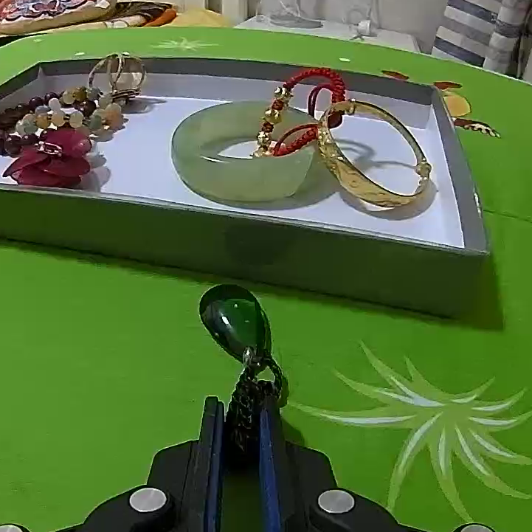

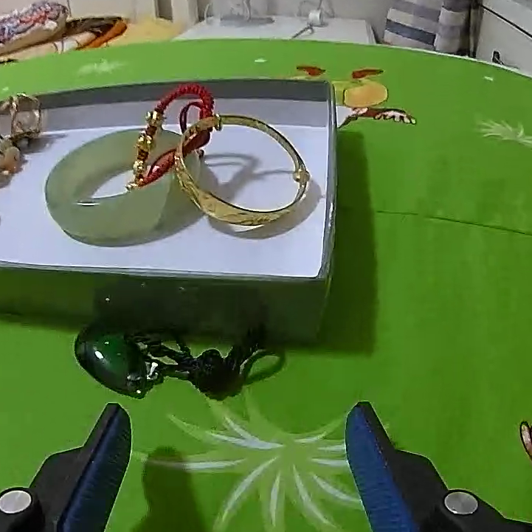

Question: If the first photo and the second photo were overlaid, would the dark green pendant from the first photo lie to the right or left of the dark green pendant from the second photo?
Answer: Right

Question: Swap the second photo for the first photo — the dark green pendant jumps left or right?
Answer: Right

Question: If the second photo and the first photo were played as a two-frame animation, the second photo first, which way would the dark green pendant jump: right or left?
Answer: Right

